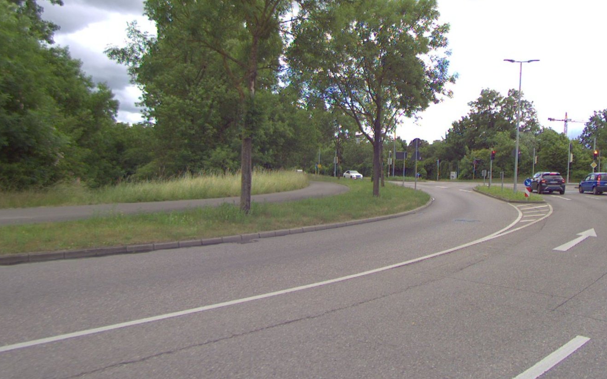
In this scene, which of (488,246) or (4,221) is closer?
(488,246)

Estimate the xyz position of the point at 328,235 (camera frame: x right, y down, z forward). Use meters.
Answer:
(0.59, 1.04, 10.59)

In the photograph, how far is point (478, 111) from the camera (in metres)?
69.8

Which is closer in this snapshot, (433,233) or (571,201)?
(433,233)

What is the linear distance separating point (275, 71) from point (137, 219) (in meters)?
7.49

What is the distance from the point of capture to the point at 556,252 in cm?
853

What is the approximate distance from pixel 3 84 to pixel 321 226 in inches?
427

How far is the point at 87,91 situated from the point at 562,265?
3862 cm

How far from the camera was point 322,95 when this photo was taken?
70.0 ft

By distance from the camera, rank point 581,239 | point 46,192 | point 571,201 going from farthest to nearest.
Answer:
point 571,201
point 46,192
point 581,239

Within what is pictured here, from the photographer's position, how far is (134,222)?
1060 centimetres

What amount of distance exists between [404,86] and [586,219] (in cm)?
890

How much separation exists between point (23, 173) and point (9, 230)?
8347 mm

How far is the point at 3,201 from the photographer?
1353 centimetres

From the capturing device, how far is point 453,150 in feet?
252

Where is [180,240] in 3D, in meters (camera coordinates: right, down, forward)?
(-2.48, 0.99, 9.40)

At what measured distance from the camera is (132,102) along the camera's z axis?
1607 inches

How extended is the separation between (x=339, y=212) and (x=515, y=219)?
18.7 ft

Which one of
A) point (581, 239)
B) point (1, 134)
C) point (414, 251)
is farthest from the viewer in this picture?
point (1, 134)

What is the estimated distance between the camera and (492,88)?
68318 millimetres

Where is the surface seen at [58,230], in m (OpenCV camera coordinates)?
(-4.60, 0.73, 8.89)

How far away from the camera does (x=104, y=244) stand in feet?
27.6

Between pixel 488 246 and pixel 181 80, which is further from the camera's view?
pixel 181 80
